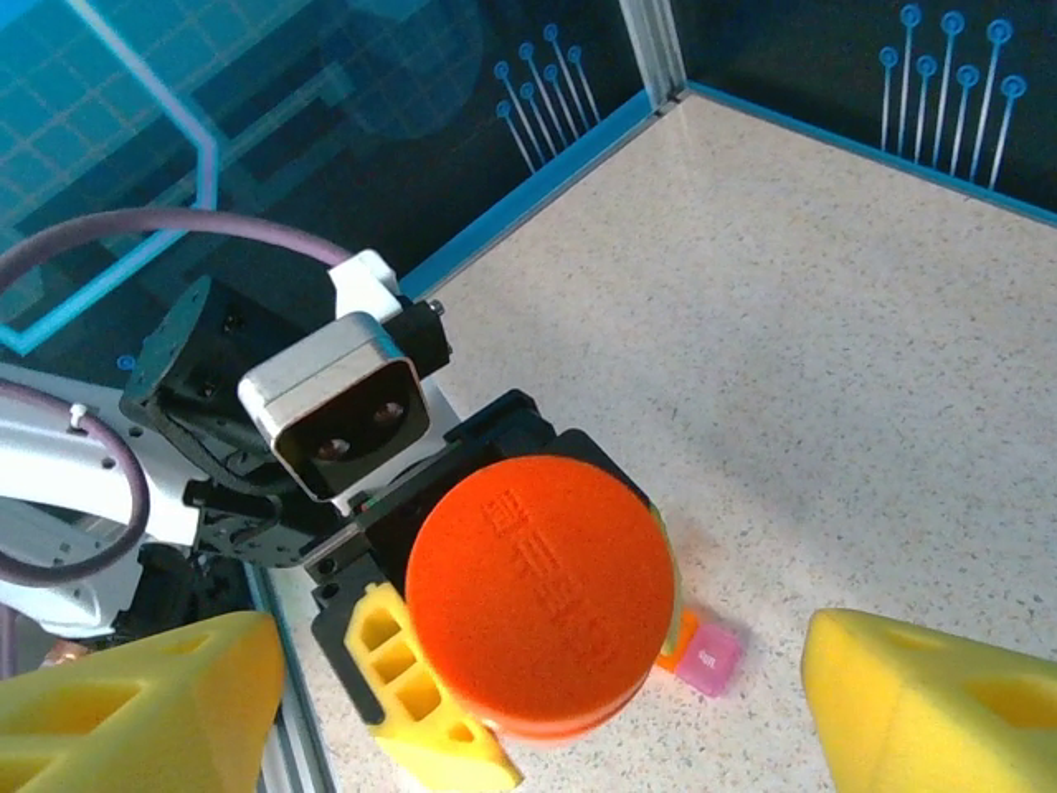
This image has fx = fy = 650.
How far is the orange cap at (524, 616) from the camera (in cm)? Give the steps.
Physical span ~ 4.9 cm
Opposite edges: (472, 709), (606, 474)
Apparent span = sqrt((606 - 472)**2 + (709 - 474)**2) = 271 px
Distance = focal length * physical span / apparent span = 650 * 4.9 / 271 = 11.8 cm
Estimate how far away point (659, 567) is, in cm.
11.8
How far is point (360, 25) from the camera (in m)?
0.644
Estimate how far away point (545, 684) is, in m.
0.110
